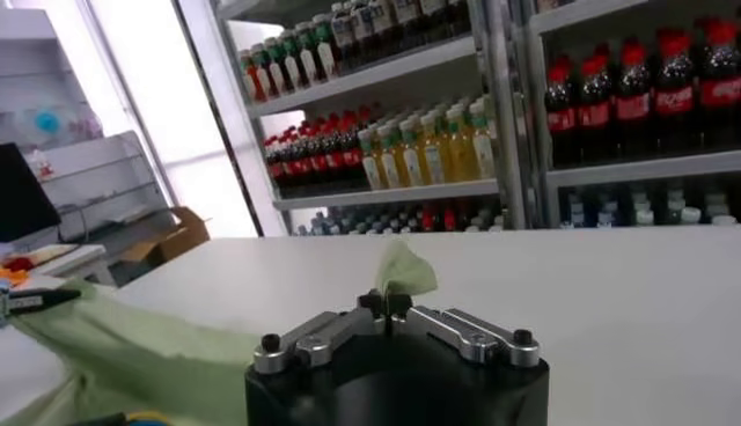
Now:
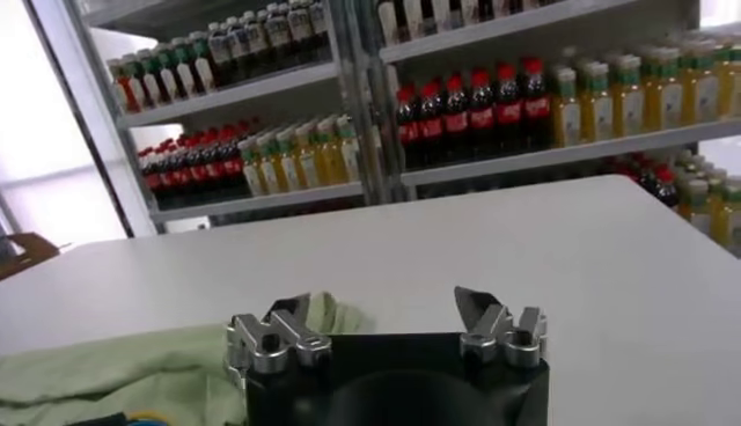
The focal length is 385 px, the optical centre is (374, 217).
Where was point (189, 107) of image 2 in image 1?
[313, 94]
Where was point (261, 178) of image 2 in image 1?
[380, 171]
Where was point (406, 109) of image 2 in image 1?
[561, 91]
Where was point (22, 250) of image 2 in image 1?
[179, 220]
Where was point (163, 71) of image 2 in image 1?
[287, 58]
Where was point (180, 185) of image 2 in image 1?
[301, 175]
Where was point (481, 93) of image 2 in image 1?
[675, 65]
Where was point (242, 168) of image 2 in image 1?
[361, 159]
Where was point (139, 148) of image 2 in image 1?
[267, 136]
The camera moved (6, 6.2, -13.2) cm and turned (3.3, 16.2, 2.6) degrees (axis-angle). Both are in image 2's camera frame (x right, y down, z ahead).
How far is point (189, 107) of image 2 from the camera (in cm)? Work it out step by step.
Match in image 1: (313, 94)
Lens distortion: small
With the camera's turn undone = (313, 94) rotated by (-3.3, -16.2, -2.6) degrees = (189, 114)
Disparity in y = 114 - 107 = 7 px, too small to triangulate
Depth ≈ 126.8 cm
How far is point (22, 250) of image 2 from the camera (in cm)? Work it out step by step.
Match in image 1: (179, 220)
Lens distortion: small
With the camera's turn undone = (179, 220) rotated by (-3.3, -16.2, -2.6) degrees = (14, 259)
Disparity in y = 259 - 250 = 9 px, too small to triangulate
Depth ≈ 263.8 cm
